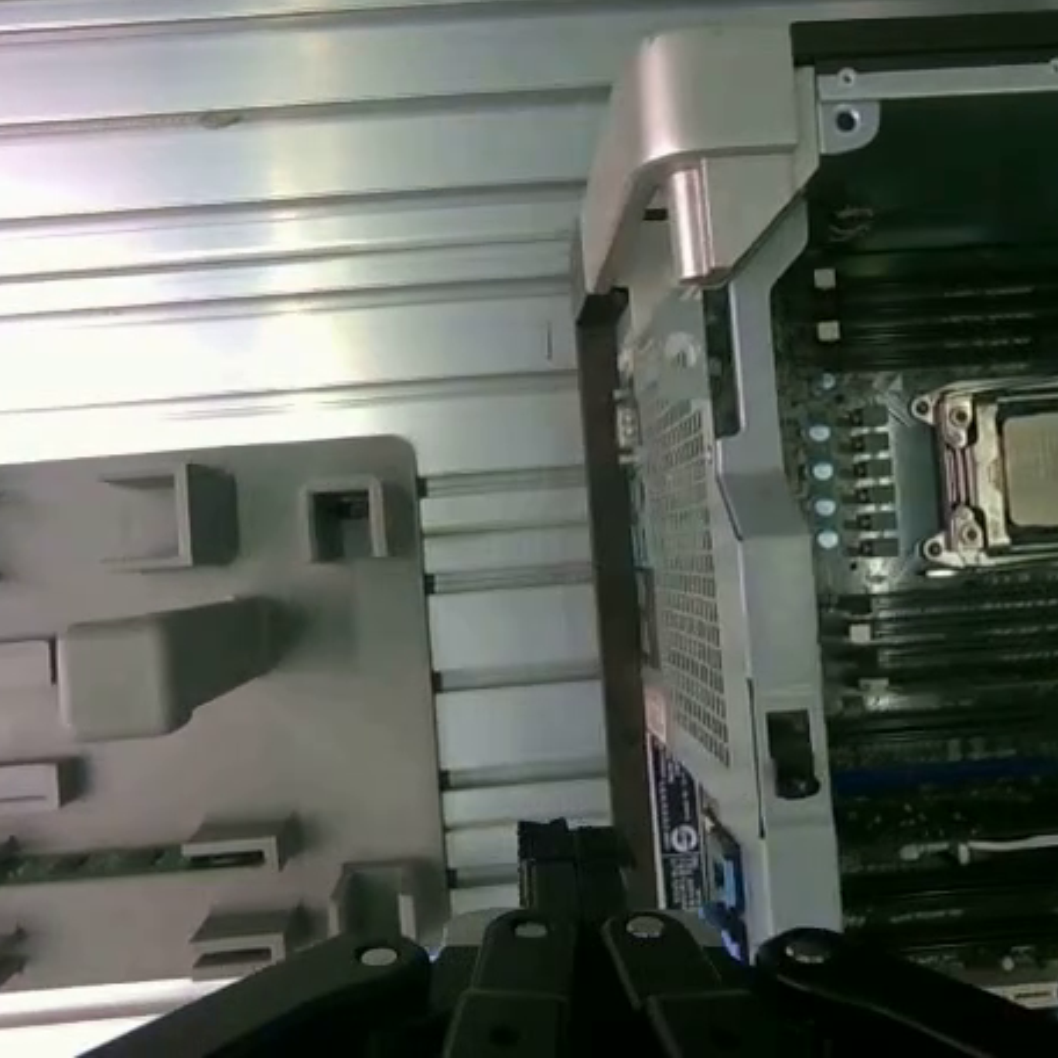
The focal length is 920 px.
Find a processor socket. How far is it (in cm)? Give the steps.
Position in the image: (1045, 455)
Opposite edges: (1038, 379), (1049, 560)
Apparent size = sqrt((1049 - 1038)^2 + (560 - 379)^2) = 181 px
True size ≈ 7.1 cm
Distance = focal length * true size / apparent size = 920 * 7.1 / 181 = 36.1 cm
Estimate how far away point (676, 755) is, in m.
0.300
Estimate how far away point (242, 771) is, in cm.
36.1
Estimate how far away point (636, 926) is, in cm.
11.4
